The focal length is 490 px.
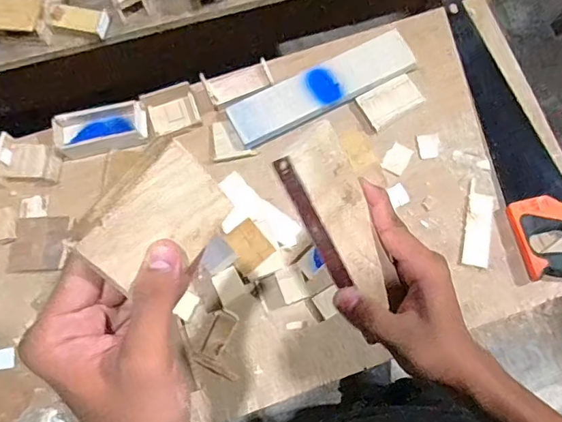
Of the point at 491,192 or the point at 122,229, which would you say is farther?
the point at 491,192

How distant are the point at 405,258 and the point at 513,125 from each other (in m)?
0.570

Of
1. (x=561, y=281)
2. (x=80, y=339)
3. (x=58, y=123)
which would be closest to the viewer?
(x=80, y=339)

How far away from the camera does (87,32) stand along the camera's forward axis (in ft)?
2.765

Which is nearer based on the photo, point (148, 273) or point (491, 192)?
point (148, 273)

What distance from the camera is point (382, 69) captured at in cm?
79.4

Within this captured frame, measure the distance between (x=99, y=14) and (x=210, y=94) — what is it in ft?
0.751

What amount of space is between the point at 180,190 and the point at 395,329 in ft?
0.552

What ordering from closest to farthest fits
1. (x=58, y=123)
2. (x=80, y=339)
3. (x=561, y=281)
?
1. (x=80, y=339)
2. (x=561, y=281)
3. (x=58, y=123)

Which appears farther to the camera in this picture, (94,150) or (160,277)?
(94,150)

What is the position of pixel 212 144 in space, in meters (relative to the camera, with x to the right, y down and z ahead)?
(-0.109, -0.107, 0.814)

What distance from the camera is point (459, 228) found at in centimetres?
73.1

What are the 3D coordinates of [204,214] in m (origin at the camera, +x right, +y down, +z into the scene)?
(-0.043, 0.002, 0.284)

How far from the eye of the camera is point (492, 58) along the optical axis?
0.812 meters

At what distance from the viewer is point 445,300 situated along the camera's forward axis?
347 millimetres

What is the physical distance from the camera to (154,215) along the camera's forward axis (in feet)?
0.858

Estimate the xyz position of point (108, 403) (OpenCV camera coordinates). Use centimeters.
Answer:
(-8.2, 9.3, 24.1)

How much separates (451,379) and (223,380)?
17.10 inches

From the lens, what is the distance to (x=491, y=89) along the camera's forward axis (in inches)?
32.24

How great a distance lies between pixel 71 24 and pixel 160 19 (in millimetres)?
139

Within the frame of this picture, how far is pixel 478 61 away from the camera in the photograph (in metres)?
0.830

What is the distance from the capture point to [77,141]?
79.6 centimetres

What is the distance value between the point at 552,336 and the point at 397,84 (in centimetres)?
101.6
